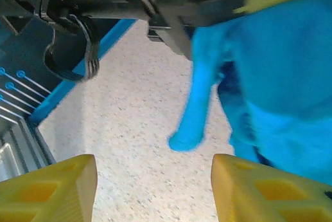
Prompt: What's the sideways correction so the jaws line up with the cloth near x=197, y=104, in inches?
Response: Maybe 0.8 inches right.

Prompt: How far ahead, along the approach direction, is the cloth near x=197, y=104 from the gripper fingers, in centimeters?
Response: Close to 2.5 centimeters.

